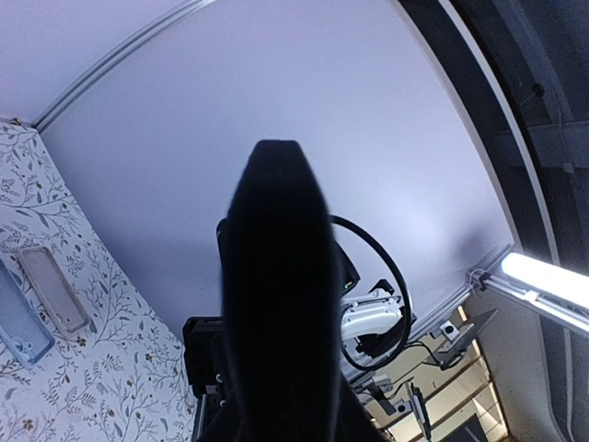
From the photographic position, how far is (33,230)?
0.405m

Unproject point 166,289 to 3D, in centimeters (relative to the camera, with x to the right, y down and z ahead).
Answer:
(-29.6, 17.2, 68.8)

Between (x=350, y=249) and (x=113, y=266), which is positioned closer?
(x=113, y=266)

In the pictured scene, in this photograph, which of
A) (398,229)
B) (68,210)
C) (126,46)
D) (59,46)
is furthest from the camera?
(398,229)

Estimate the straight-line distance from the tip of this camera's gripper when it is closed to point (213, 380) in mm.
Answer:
123

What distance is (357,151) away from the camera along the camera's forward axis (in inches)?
28.34

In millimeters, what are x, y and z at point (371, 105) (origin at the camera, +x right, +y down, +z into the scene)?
(193, -269, 712)

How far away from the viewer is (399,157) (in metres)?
0.738

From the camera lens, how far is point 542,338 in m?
2.632

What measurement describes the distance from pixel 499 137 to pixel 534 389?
11.950 ft

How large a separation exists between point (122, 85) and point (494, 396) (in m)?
6.055

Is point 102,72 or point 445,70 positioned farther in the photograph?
point 445,70

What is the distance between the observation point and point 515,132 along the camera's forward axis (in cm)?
167.7

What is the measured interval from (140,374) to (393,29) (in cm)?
96.0

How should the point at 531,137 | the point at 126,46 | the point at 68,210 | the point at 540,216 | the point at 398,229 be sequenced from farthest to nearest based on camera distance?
the point at 540,216, the point at 531,137, the point at 398,229, the point at 126,46, the point at 68,210

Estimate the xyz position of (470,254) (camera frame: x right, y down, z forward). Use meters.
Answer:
(0.519, 0.110, 0.806)

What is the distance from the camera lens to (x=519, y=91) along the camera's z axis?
179.1 centimetres

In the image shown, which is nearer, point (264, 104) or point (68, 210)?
point (68, 210)

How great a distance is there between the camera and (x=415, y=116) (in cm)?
73.2

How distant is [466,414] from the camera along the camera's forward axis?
3808 millimetres

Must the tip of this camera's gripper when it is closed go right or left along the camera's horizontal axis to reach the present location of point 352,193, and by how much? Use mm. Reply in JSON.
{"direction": "right", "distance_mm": 142}

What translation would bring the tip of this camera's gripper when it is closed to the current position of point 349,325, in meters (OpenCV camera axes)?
(0.073, 0.087, 0.288)

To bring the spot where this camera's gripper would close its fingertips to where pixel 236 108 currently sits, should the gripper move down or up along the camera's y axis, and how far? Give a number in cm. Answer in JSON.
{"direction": "up", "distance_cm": 29.4}

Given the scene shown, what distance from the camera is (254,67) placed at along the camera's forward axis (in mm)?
661

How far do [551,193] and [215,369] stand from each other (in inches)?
104.60

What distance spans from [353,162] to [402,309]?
0.380 m

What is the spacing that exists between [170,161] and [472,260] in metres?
0.850
